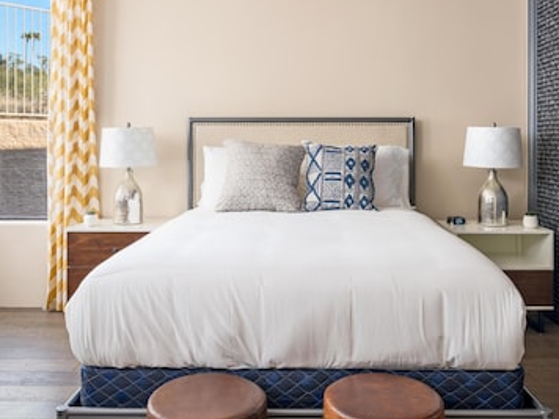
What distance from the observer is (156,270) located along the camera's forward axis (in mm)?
2014

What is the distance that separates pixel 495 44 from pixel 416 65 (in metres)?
0.56

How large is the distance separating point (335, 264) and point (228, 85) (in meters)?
2.51

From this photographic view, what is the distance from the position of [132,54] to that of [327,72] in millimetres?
1361

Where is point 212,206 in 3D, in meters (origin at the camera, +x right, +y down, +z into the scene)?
(-0.40, -0.02, 3.76)

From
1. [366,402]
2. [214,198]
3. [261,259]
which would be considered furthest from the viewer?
[214,198]

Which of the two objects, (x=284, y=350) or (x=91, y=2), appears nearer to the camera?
(x=284, y=350)

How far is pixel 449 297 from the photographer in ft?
6.30

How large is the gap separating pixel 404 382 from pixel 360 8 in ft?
10.0

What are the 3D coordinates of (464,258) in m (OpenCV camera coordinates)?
(0.65, 0.17, 2.17)

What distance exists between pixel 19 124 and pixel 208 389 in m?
3.32

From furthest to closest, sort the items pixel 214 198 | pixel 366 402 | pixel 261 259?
pixel 214 198, pixel 261 259, pixel 366 402

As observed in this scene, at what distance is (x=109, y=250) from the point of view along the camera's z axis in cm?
385

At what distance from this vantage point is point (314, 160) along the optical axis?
3690 mm

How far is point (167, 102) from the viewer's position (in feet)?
14.1

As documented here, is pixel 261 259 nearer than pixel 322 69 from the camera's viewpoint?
Yes

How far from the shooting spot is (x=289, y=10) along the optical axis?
4.23 metres

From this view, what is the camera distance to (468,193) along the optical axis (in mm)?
4315

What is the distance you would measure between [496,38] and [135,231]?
109 inches

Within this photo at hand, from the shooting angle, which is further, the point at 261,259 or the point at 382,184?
the point at 382,184

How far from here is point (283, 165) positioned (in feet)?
11.9

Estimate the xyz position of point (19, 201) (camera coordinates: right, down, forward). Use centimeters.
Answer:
(-186, -6, 446)

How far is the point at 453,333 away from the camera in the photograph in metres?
1.92
